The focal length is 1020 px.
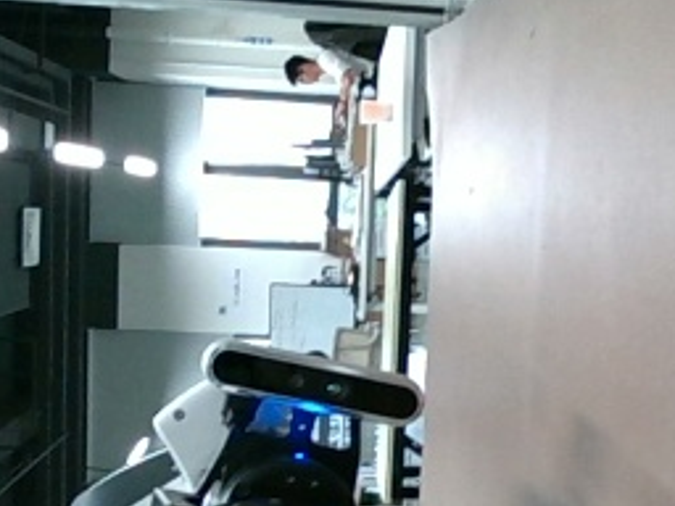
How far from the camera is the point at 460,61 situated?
46.85 inches

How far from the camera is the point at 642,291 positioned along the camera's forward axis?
46.8 cm

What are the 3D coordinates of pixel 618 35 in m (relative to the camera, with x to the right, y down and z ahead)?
(0.147, -0.114, 0.528)

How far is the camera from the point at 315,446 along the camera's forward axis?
523 millimetres

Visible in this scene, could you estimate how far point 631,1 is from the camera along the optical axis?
503 millimetres

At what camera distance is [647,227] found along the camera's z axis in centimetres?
46.2

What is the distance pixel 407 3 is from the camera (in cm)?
137.7

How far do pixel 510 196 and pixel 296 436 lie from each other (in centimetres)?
37.3

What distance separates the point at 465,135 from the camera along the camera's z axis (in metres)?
1.141

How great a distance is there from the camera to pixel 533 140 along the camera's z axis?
737 mm

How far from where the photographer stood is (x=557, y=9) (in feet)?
2.212

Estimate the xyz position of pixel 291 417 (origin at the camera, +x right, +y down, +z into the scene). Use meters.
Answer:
(-0.023, 0.085, 0.527)

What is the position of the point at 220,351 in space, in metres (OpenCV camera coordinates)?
(-0.058, 0.050, 0.524)
